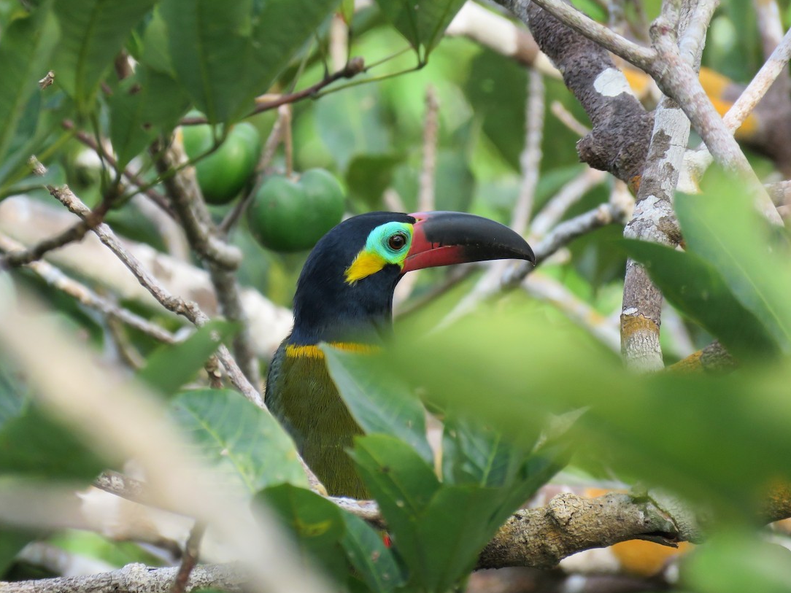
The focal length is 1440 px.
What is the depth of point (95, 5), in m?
0.400
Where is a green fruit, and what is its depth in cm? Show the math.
Location: (295, 210)
Edges: (251, 230), (341, 189)
Size in pixels = √((341 − 251)² + (230 − 189)²) = 99 px
Actual size ≈ 4.8 cm
Depth = focal length × actual size / size in pixels = 1440 × 4.8 / 99 = 69.8 cm
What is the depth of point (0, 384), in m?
0.416
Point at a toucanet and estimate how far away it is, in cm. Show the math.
Location: (362, 316)
Edges: (288, 432), (430, 211)
Size in pixels = √((430 − 288)² + (432 − 211)²) = 263 px
Actual size ≈ 12.6 cm
Depth = focal length × actual size / size in pixels = 1440 × 12.6 / 263 = 69.0 cm
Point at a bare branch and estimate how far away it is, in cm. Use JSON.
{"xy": [70, 284], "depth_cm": 66.9}
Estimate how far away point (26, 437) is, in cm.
36.5
